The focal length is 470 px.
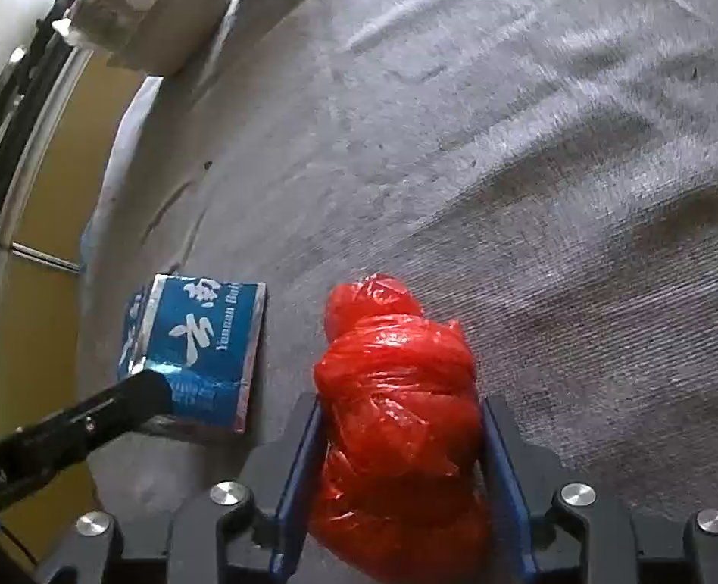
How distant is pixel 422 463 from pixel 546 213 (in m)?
0.087

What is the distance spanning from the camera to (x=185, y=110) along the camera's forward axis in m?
0.402

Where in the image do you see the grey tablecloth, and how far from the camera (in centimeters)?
(653, 90), 11.9 centimeters

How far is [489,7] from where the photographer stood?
176 mm

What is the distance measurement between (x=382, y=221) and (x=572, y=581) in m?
0.149

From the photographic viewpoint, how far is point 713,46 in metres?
0.104

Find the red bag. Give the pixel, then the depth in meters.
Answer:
(401, 431), 0.097 meters

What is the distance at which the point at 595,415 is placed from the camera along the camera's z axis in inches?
4.40

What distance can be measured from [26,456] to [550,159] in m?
0.194

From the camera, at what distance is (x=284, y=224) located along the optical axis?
231mm

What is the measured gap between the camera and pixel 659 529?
0.064 m

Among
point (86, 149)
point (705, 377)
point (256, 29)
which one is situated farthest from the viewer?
point (86, 149)

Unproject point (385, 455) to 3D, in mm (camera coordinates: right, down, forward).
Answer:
(5, 35, 96)

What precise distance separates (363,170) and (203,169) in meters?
0.174

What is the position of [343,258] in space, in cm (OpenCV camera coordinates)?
(-0.7, -1.4, 19.4)

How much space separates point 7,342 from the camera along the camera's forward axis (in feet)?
1.701

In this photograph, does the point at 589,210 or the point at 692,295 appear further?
the point at 589,210

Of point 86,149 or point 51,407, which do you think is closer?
point 51,407

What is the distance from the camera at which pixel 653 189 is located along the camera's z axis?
114 mm
